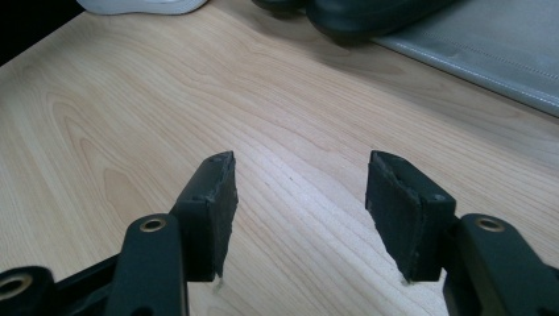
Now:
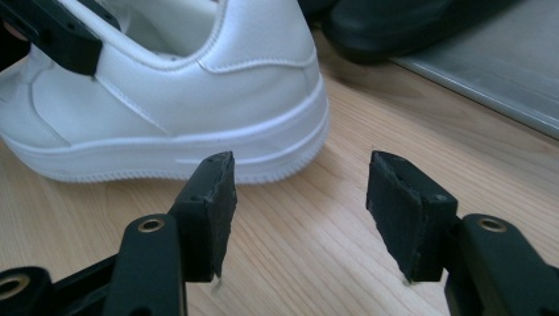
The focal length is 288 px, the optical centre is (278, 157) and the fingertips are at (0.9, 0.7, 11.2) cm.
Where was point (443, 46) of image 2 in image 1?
[423, 25]
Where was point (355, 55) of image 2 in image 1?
[339, 37]
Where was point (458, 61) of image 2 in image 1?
[437, 38]
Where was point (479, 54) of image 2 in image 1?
[457, 31]
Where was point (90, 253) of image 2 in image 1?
[91, 233]
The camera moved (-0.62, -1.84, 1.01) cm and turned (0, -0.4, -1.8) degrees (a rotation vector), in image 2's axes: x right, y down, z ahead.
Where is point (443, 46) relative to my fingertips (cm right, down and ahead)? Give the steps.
Match in image 1: (423, 25)
Lens distortion: small
Without the rotation = (423, 25) rotated by (0, 0.4, 1.8) degrees = (430, 29)
Shift in y = 29 − 46 = -17 px
Pixels from centre = 29 − 157 = -128 px
Depth = (focal length × move down − pixels from centre × move ahead) ÷ shift = (288 × (-1.84) − (-128) × 1.01) ÷ (-17) = (-529.92 − (-129.28)) ÷ (-17) = -400.64 ÷ (-17) = 23.6 cm
Right of the camera ≈ 13.7 cm
Down from the camera ≈ -9.2 cm
From the fingertips = (right, down, depth) − fingertips = (13.7, -9.2, 23.6) − (0.9, 0.7, 11.2) = (12.8, -9.9, 12.4) cm
Would closing now pinch that exact spot? no
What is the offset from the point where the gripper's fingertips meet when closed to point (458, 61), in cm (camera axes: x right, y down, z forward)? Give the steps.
Match in image 1: (437, 38)
Lens distortion: small
Without the rotation = (437, 38) rotated by (0, 0.4, 1.8) degrees = (443, 43)
Shift in y = 43 − 61 = -18 px
Pixels from centre = 43 − 157 = -114 px
Depth = (focal length × move down − pixels from centre × move ahead) ÷ shift = (288 × (-1.84) − (-114) × 1.01) ÷ (-18) = (-529.92 − (-115.14)) ÷ (-18) = -414.78 ÷ (-18) = 23.0 cm
Right of the camera ≈ 14.5 cm
Down from the camera ≈ -7.8 cm
From the fingertips = (right, down, depth) − fingertips = (14.5, -7.8, 23.0) − (0.9, 0.7, 11.2) = (13.6, -8.5, 11.8) cm
Would closing now pinch that exact spot? no
